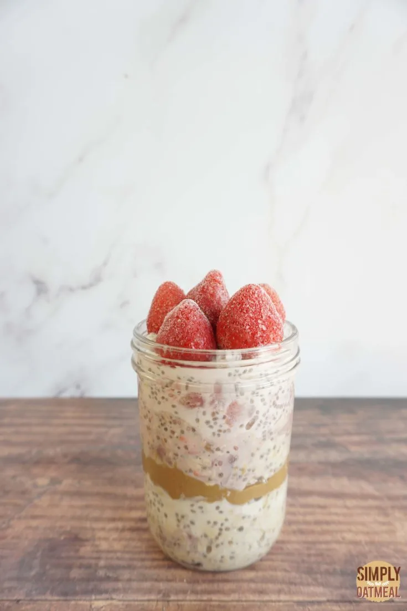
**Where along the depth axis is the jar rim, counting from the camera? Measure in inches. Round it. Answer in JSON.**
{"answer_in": 11}

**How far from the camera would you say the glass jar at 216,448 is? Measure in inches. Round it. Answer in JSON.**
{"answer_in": 11}

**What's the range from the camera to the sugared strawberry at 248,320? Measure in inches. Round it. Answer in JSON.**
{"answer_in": 11}

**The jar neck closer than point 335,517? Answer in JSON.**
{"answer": true}

